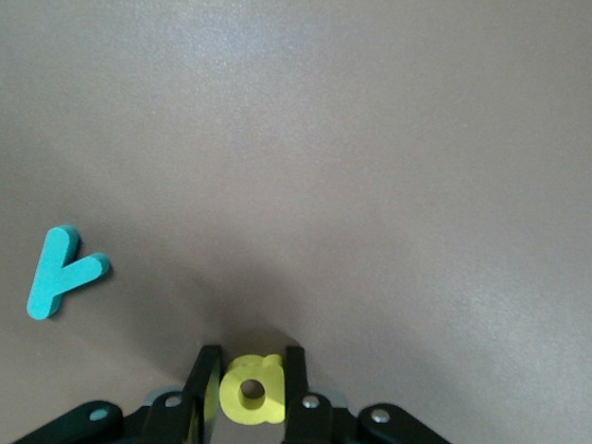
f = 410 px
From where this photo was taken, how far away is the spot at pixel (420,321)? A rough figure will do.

16 cm

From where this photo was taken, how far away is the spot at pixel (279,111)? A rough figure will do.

15 cm

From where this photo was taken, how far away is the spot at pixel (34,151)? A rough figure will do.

14 cm

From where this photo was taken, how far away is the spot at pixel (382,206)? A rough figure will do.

15 cm

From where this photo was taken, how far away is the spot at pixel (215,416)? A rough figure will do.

16 cm

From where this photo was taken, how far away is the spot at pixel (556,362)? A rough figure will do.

16 cm

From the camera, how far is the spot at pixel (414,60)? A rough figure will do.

15 cm

